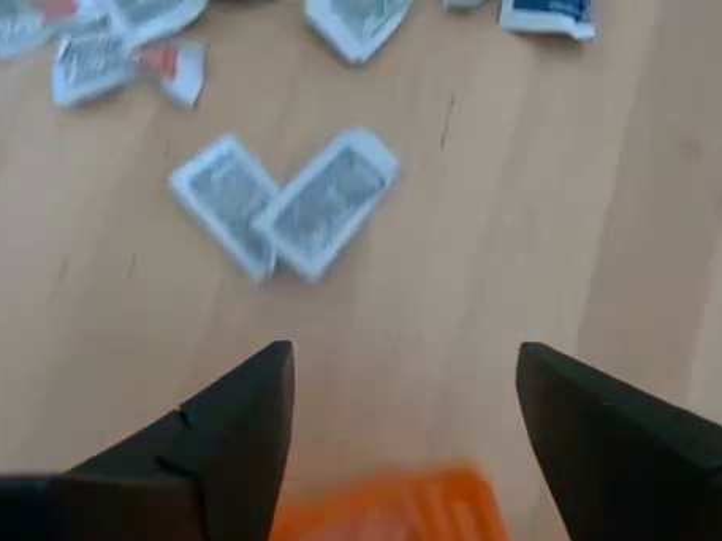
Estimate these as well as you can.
<question>Estimate the left/right move needed to align the gripper with the thin packet at pixel 534,22. (in centimetres)</question>
<answer>6.6 centimeters right</answer>
<question>Tell me the distance from the viewpoint to the thin packet at pixel 534,22. (in centimetres)</question>
<answer>21.1 centimeters</answer>
<question>Per the end effector's camera, does it need to go up or down to point at the thin packet at pixel 534,22?</question>
<answer>Up</answer>
